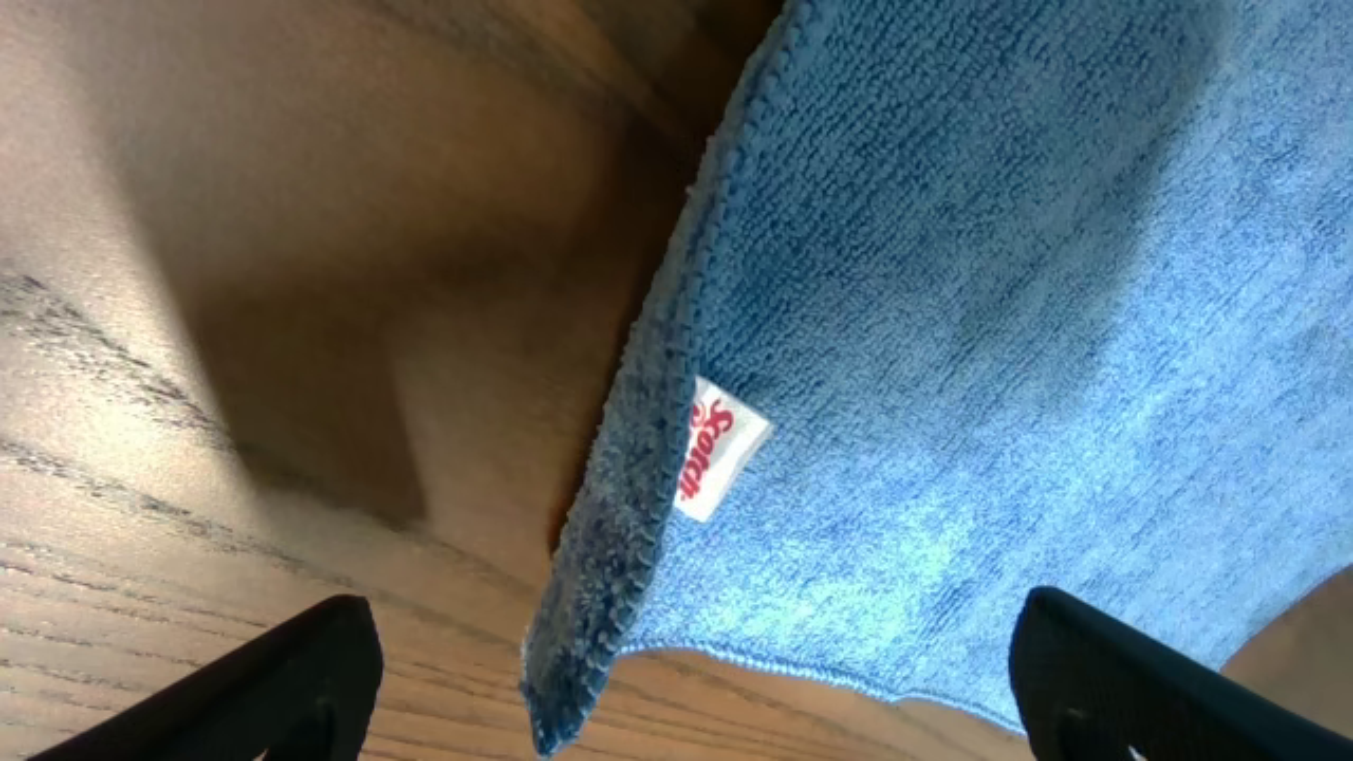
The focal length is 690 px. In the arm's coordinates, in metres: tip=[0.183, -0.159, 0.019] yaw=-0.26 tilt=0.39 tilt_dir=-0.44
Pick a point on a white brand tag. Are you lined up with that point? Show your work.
White brand tag: pixel (730, 430)
Going straight down, the gripper lands at: (612, 496)
Error right in the picture ≈ 0.018 m
Error up in the picture ≈ 0.014 m
Picture right, in the arm's axes = (cos(yaw), sin(yaw)) = (cos(-0.26), sin(-0.26)) = (0.966, -0.257)
Picture up, in the arm's axes = (-sin(yaw), cos(yaw)) = (0.257, 0.966)
Move = error right × picture right + error up × picture up = 0.018 × (0.966, -0.257) + 0.014 × (0.257, 0.966) = (0.021, 0.009) m
Target = tip + move = (0.183, -0.159) + (0.021, 0.009) = (0.204, -0.150) m
Length of the move = √(0.021² + 0.009²) = 0.023 m
Lined up (within 0.02 m)? 0.023 ≥ 0.02, so no
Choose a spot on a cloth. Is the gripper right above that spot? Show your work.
Cloth: pixel (1003, 277)
Going straight down, the gripper lands at: (612, 496)
Error right in the picture ≈ 0.074 m
Error up in the picture ≈ 0.031 m
Picture right, in the arm's axes = (cos(yaw), sin(yaw)) = (cos(-0.26), sin(-0.26)) = (0.966, -0.257)
Picture up, in the arm's axes = (-sin(yaw), cos(yaw)) = (0.257, 0.966)
Move = error right × picture right + error up × picture up = 0.074 × (0.966, -0.257) + 0.031 × (0.257, 0.966) = (0.079, 0.011) m
Target = tip + move = (0.183, -0.159) + (0.079, 0.011) = (0.262, -0.148) m
Length of the move = √(0.079² + 0.011²) = 0.080 m
Lined up (within 0.02 m)? 0.080 ≥ 0.02, so no
